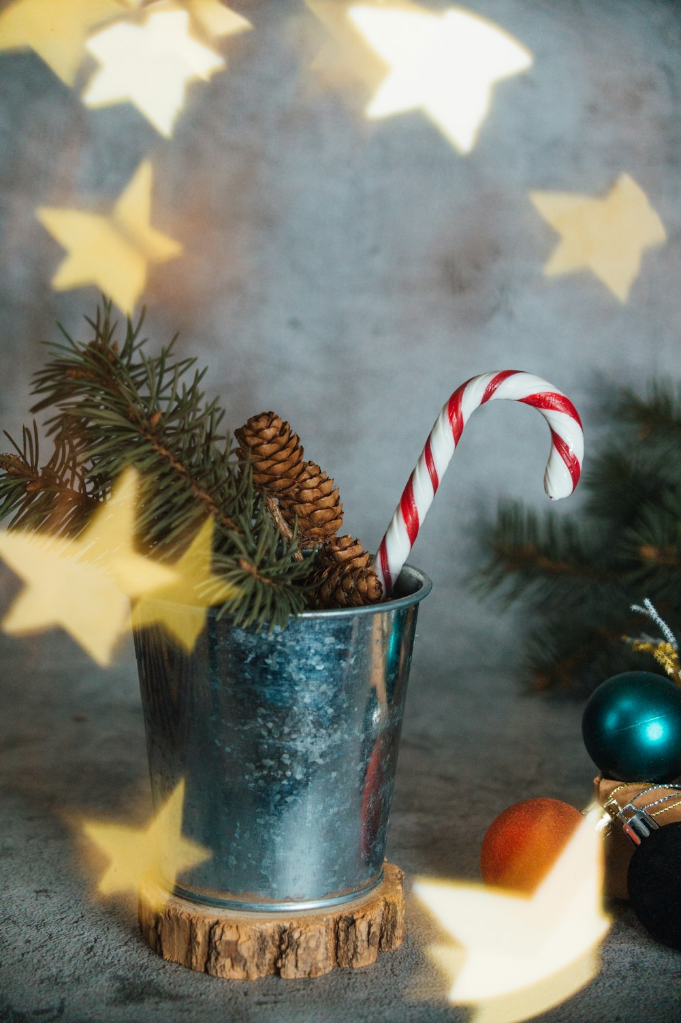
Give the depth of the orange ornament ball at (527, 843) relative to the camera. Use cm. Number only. 63.0
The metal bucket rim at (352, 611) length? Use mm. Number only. 105
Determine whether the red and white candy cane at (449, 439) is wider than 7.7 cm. No.
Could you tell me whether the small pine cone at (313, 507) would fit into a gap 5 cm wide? Yes.
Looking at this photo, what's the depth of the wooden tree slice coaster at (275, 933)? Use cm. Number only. 58.4
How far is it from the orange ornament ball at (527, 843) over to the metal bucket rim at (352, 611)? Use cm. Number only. 13.9
